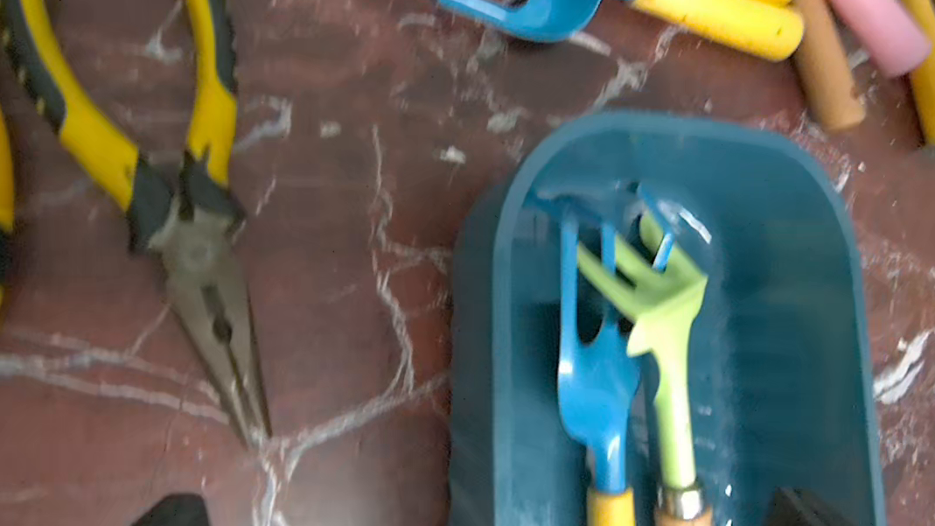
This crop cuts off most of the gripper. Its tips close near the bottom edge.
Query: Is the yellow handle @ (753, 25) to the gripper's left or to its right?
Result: right
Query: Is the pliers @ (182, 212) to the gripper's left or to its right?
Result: left
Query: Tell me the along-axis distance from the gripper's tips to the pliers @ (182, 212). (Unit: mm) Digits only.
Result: 96
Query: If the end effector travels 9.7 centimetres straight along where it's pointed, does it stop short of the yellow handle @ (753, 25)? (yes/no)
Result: Yes.
